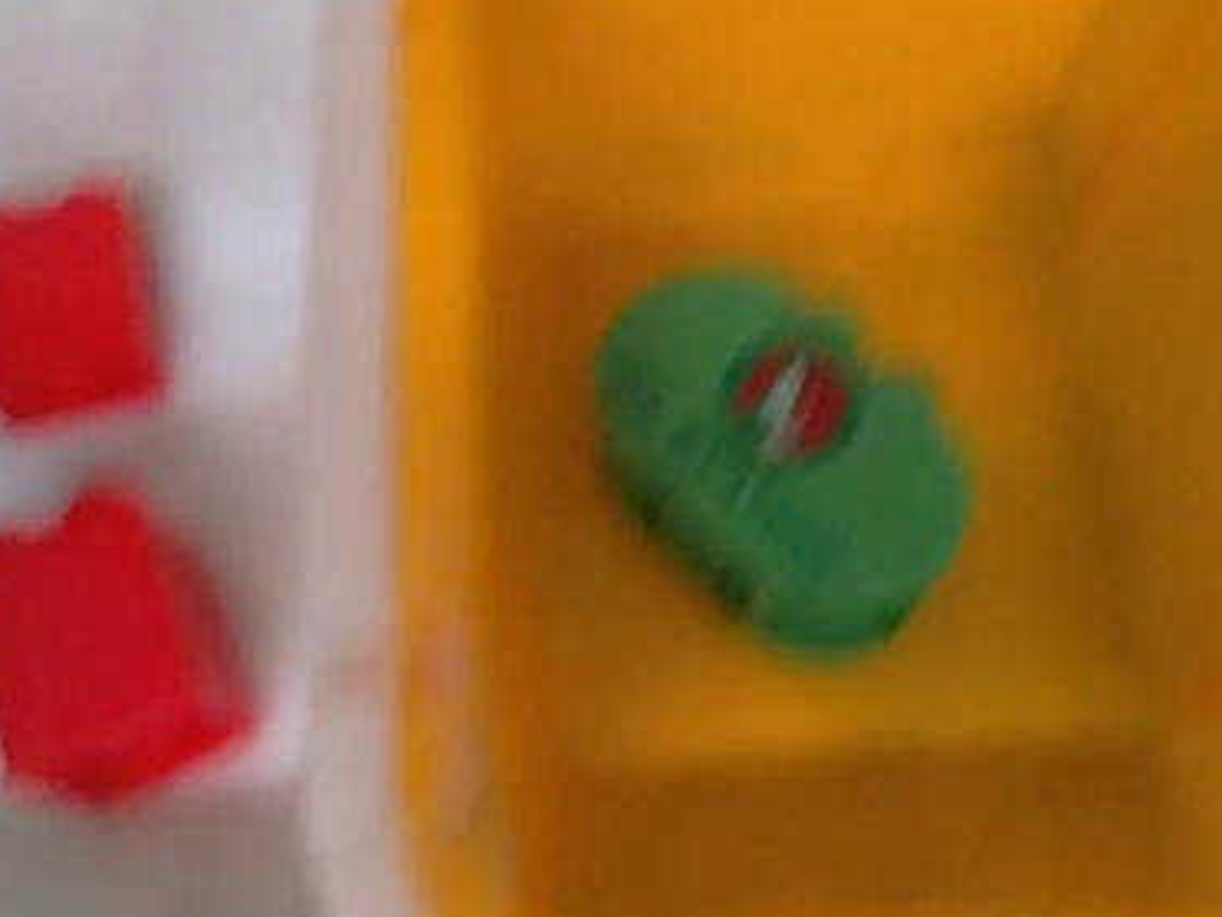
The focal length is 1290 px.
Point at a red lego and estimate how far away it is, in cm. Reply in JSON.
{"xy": [64, 323], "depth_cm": 22.8}
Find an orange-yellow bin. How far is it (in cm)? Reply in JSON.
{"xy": [970, 50], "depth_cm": 21.4}
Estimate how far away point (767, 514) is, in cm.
18.7
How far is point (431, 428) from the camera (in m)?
0.150
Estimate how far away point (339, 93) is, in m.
0.165
